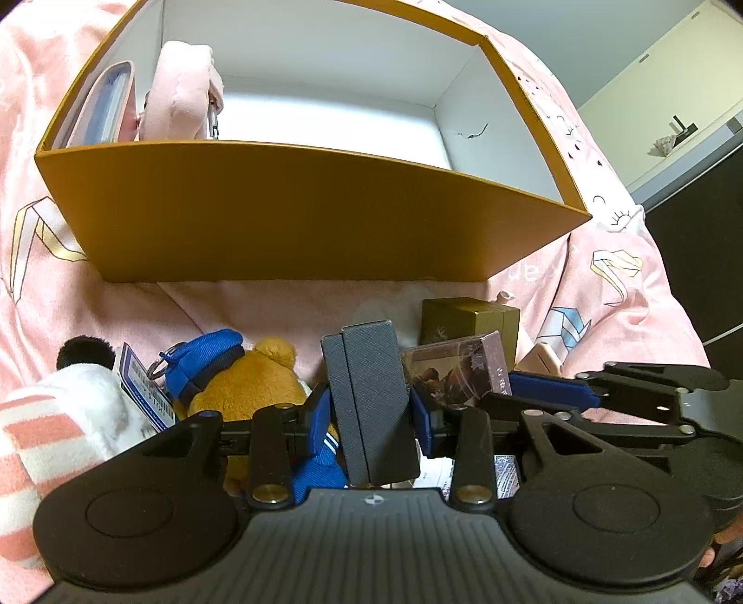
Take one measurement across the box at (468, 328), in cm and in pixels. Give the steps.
Real size ≈ 7.0 cm
Opposite edges: (422, 318), (517, 340)
Size in the image = sqrt((517 - 422)^2 + (340 - 318)^2) = 98 px
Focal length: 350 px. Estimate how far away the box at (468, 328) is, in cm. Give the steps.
Distance from the camera = focal length * real size / size in the image = 350 * 7.0 / 98 = 25.0 cm
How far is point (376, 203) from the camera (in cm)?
15.2
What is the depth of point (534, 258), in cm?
30.6
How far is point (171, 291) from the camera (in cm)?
18.3
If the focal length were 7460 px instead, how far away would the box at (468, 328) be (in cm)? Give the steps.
Distance from the camera = focal length * real size / size in the image = 7460 * 7.0 / 98 = 532.9 cm
